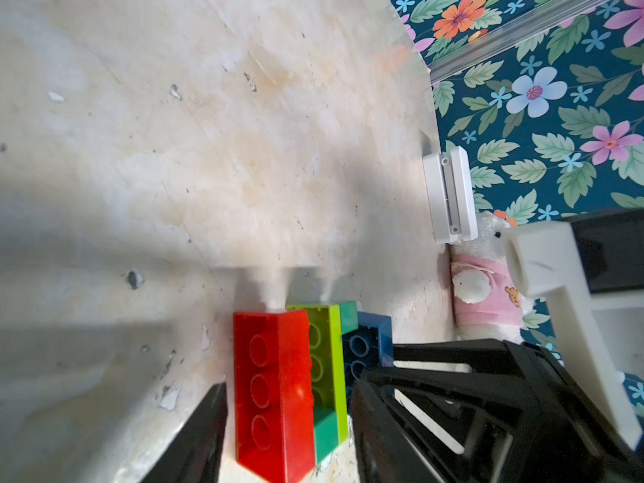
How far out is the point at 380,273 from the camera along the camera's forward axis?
27.9 centimetres

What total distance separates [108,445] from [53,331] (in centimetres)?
4.0

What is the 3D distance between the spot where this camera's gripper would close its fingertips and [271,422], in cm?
2.8

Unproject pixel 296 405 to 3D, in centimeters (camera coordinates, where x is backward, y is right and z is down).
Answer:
(-11.5, -1.2, 6.6)

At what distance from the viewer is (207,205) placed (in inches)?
4.88

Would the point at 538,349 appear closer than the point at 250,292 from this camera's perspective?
No

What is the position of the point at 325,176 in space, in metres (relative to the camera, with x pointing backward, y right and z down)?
(-0.216, 0.001, -0.048)

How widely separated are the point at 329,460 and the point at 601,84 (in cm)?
75.5

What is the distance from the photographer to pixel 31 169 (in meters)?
0.075

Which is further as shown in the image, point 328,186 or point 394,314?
point 394,314

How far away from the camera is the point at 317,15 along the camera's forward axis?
0.241 m

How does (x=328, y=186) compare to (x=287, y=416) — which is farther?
(x=328, y=186)

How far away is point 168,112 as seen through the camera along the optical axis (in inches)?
4.47

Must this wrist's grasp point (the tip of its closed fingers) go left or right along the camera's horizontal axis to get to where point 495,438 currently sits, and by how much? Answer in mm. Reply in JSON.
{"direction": "right", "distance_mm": 83}

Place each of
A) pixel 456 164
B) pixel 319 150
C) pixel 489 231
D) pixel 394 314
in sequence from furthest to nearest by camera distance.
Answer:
pixel 489 231 → pixel 456 164 → pixel 394 314 → pixel 319 150

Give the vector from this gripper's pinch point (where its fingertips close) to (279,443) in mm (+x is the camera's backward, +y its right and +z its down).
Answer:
(-13, -7, 26)

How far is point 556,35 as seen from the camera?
0.590 m

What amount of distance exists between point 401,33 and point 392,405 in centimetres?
55.1

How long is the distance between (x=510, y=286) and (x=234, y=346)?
521 millimetres

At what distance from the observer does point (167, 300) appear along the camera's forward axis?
0.340 feet

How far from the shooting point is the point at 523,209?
631 millimetres

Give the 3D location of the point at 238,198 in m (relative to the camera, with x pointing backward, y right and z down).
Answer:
(-0.140, -0.045, -0.022)

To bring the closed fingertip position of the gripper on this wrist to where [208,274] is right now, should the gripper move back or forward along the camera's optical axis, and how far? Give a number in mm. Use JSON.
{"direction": "forward", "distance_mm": 26}

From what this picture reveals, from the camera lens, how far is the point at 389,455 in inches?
2.55

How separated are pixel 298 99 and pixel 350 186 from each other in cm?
8.4

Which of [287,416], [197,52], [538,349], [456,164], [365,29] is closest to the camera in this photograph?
[287,416]

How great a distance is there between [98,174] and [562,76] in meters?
0.794
